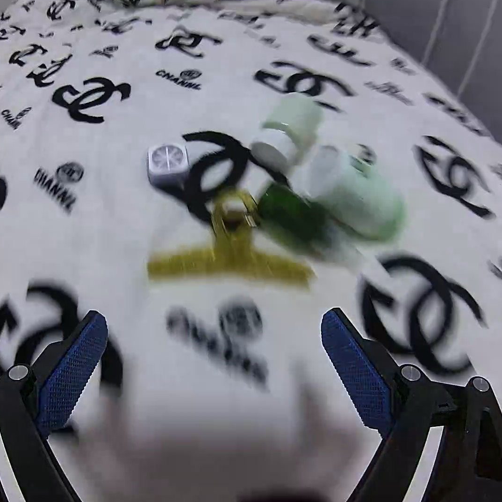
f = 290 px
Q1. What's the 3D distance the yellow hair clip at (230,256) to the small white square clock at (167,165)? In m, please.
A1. 0.08 m.

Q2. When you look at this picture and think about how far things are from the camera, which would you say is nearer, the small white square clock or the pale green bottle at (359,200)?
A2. The pale green bottle.

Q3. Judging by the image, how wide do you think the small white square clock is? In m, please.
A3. 0.03 m.

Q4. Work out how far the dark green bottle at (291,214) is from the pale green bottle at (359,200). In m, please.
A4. 0.05 m.

